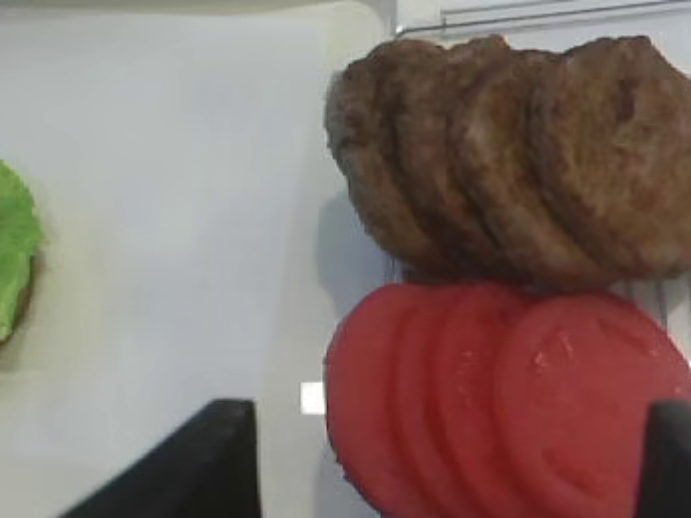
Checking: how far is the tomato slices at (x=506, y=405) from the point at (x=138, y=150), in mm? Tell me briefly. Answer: Roughly 210 mm in a straight line.
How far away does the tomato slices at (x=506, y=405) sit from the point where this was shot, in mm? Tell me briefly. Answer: Somewhere near 299 mm.
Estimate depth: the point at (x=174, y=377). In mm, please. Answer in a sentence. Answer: It's 384 mm away.
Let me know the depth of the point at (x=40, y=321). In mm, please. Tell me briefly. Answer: Looks like 407 mm.
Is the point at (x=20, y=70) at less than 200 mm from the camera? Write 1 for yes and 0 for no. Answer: 0
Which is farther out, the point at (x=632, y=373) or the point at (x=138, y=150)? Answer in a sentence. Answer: The point at (x=138, y=150) is the farther one.
